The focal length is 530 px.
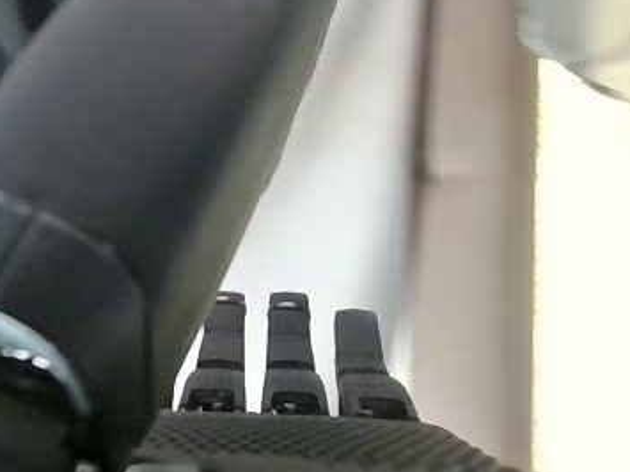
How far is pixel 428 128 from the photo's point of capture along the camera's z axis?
486 mm

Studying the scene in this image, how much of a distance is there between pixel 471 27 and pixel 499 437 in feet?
1.110

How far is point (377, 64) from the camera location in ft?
1.530

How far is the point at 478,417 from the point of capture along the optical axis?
49.2cm

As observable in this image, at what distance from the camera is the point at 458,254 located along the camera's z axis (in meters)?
0.486

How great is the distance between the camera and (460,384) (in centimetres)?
49.3

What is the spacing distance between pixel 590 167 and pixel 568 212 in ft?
0.158

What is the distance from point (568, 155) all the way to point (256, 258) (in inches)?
15.18

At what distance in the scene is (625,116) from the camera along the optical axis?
24.51 inches

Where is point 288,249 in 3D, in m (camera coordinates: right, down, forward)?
(-0.023, 0.010, 0.451)

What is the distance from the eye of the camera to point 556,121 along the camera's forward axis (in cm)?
66.2

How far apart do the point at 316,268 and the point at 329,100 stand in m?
0.138

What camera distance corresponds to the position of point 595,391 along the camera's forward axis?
0.622 m

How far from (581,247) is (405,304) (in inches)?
9.60

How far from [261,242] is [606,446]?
434 mm

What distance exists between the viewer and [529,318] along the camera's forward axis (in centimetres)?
50.0

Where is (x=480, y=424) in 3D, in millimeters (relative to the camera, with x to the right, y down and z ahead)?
(136, 162, 492)

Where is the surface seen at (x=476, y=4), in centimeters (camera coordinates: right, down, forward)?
(12.2, -18.3, 48.0)
